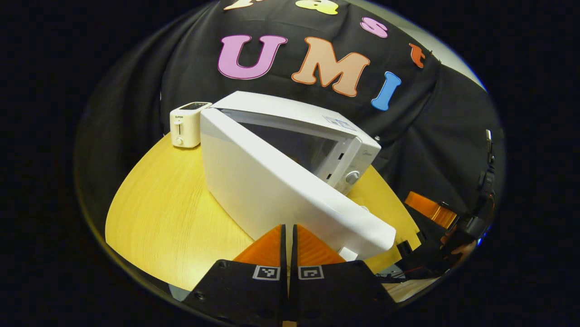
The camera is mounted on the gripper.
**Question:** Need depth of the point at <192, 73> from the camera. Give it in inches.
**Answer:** Around 17.3 in.

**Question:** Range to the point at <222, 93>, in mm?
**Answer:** Looks like 568 mm.

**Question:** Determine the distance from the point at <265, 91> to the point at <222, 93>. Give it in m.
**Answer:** Roughly 0.218 m.

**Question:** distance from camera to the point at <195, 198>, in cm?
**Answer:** Roughly 31.3 cm from the viewpoint.

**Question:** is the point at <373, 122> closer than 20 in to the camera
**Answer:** No.

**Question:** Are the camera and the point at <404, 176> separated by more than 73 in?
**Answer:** No.

